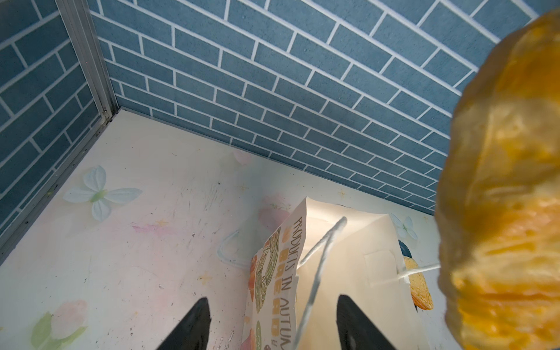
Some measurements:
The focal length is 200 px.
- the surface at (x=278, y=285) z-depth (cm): 16.7
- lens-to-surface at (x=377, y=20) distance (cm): 33.5
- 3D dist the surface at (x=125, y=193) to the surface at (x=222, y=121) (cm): 27.1
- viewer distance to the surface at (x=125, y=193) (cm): 41.2
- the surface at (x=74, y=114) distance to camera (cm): 42.6
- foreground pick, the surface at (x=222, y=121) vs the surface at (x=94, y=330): surface at (x=94, y=330)
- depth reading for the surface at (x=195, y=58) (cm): 40.9
